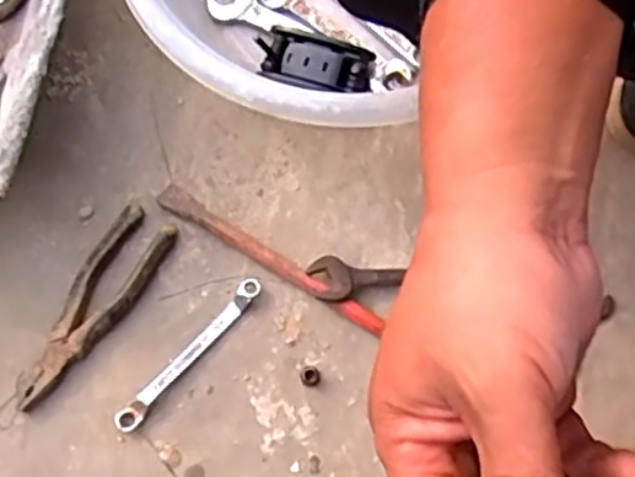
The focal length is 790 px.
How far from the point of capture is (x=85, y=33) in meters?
0.647

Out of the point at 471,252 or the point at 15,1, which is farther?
the point at 15,1

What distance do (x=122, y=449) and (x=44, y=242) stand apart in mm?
166

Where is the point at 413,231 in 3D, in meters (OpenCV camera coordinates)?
(0.073, -0.005, 0.604)

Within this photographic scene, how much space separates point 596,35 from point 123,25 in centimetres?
47.3

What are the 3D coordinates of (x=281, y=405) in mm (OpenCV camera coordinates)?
(-26, 120, 565)

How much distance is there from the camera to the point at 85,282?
572 mm

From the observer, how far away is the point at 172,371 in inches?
22.11

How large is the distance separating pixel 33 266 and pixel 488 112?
0.429m

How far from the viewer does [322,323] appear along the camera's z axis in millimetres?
575

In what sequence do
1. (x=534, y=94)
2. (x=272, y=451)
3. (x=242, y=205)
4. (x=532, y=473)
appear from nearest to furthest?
1. (x=532, y=473)
2. (x=534, y=94)
3. (x=272, y=451)
4. (x=242, y=205)

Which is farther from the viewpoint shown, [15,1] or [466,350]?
[15,1]

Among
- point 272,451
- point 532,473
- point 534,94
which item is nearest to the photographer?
point 532,473

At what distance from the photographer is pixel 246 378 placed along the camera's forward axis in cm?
57.0

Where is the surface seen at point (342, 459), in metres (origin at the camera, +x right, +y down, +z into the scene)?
(0.017, 0.155, 0.553)

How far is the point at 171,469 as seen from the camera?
0.549 m

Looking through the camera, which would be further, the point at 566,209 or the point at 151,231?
the point at 151,231

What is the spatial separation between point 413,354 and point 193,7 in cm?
47.1

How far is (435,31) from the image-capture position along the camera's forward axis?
283 mm

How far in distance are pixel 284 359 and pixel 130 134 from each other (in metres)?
0.218

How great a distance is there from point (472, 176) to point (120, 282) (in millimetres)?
382

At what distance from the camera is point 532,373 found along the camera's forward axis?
0.232 meters

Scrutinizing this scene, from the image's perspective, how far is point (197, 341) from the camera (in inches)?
22.44
